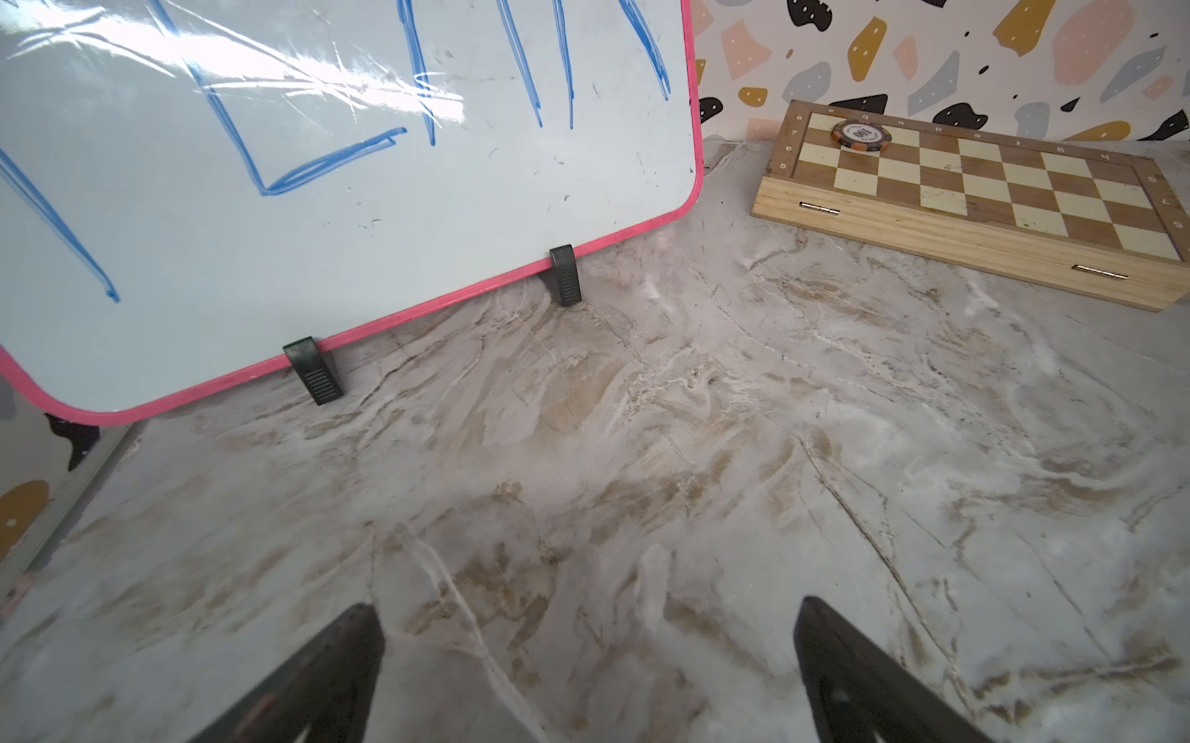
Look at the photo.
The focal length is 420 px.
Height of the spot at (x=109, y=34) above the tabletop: 12.8 cm.
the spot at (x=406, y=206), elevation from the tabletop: 6.2 cm.
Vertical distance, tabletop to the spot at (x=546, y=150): 6.7 cm.
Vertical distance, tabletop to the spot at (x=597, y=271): 0.0 cm.
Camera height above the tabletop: 17.4 cm.
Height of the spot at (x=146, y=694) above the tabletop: 0.0 cm.
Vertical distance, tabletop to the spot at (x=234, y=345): 3.4 cm.
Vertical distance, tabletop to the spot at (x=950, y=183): 3.1 cm.
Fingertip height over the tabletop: 6.8 cm.
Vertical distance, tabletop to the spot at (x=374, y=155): 8.2 cm.
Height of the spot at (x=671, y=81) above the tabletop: 8.1 cm.
